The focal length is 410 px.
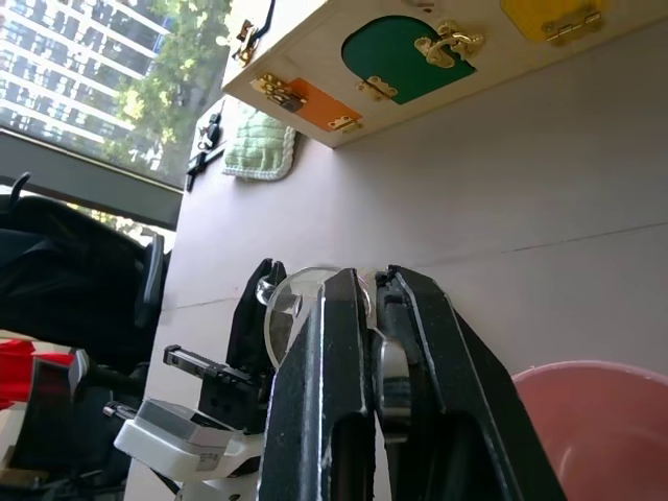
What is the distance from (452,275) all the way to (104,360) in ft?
2.80

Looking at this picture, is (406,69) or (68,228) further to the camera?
(68,228)

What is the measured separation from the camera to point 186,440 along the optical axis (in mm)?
197

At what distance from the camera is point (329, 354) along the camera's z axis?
64mm

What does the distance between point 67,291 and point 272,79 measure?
72.2cm

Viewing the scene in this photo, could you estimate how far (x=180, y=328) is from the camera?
25.93 inches

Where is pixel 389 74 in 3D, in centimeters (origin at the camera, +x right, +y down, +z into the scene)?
(4.1, -12.4, 28.5)

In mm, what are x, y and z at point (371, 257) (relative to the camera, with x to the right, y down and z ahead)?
(35, 4, 356)

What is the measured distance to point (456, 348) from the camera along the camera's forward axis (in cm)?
6.6

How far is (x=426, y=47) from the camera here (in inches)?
9.96

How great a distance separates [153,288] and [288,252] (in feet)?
1.59

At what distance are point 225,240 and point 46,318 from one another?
501mm

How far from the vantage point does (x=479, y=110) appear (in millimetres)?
297

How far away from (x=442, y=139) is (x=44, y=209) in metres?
0.81

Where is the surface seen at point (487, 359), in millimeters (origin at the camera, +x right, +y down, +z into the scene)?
(25, 17, 66)

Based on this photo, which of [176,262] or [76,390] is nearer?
[176,262]

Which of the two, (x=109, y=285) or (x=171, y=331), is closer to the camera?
(x=171, y=331)

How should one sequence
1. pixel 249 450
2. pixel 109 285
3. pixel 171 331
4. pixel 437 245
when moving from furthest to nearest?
pixel 109 285 > pixel 171 331 > pixel 437 245 > pixel 249 450

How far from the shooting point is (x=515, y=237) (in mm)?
262

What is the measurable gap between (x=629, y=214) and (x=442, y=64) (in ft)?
0.47

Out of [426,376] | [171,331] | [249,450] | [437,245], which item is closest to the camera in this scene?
[426,376]

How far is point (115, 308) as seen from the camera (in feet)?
2.82

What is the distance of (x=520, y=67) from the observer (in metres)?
0.26
